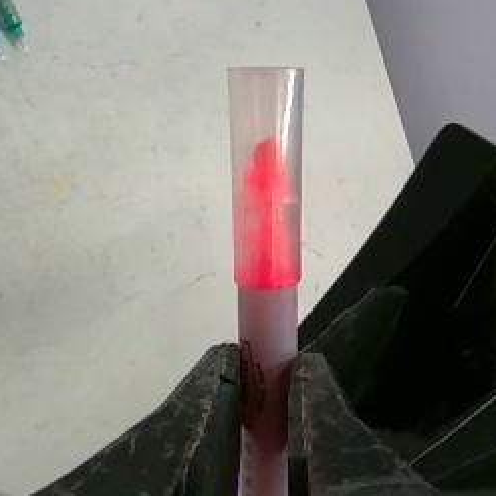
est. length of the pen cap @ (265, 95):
0.04 m
